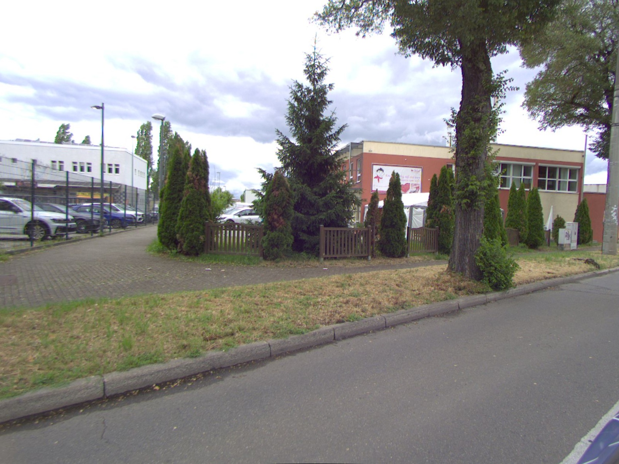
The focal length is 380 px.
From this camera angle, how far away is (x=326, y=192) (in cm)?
1353

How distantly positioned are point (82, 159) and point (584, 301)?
221ft

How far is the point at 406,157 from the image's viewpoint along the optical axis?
96.1 ft

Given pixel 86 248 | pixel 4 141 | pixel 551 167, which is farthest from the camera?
pixel 4 141

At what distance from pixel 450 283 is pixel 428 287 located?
59 centimetres

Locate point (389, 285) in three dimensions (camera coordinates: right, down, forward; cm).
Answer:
(160, 103, 761)

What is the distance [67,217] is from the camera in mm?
14719

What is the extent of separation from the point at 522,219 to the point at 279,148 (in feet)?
44.8

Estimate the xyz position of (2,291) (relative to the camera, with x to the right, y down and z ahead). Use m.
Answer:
(-5.34, 1.00, 6.80)

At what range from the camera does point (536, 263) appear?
1236 centimetres

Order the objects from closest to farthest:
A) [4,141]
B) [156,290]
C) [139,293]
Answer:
[139,293], [156,290], [4,141]

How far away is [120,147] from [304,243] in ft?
191

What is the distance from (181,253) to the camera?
1247 centimetres

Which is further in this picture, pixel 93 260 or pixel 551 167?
pixel 551 167

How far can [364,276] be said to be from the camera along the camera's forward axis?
8406 millimetres

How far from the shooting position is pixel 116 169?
65.5 metres

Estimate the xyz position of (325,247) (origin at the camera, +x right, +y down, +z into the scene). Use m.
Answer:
(0.53, 0.47, 12.38)

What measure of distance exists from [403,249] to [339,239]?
2906 mm

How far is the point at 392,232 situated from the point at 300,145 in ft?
14.2

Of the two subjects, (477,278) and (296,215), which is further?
(296,215)

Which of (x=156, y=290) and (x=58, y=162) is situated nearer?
(x=156, y=290)

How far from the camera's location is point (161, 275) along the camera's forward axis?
8.78 meters

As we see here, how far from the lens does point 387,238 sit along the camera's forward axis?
13768 mm
